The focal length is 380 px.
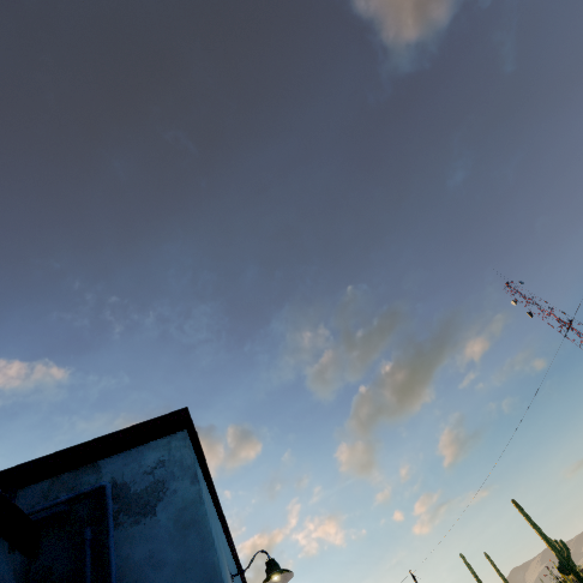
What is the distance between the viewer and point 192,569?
344 centimetres

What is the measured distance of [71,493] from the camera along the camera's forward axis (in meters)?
4.11

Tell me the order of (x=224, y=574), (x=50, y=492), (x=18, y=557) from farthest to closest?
1. (x=50, y=492)
2. (x=224, y=574)
3. (x=18, y=557)

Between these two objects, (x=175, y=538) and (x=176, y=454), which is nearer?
(x=175, y=538)

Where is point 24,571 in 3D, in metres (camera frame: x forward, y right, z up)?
(3.49, -2.40, -2.57)

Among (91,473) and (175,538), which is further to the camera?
(91,473)

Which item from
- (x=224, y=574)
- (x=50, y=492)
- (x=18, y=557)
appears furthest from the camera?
(x=50, y=492)

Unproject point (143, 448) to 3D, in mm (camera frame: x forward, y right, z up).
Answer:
(4503, -1707, -1881)

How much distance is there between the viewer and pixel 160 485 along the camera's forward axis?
412cm

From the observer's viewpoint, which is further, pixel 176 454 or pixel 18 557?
pixel 176 454

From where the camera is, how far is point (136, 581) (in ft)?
11.2

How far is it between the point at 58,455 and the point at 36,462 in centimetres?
21

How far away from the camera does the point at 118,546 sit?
12.0ft

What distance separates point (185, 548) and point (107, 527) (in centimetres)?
79

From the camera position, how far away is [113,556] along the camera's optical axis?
348 centimetres

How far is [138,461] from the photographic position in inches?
172

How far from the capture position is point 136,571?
3.46m

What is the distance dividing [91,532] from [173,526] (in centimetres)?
77

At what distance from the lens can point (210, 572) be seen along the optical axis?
11.2ft

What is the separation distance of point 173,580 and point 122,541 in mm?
660

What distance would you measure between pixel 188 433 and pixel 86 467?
1117 mm

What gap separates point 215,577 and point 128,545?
0.92 m

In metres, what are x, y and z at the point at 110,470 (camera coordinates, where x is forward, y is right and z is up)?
(4.30, -1.99, -2.05)
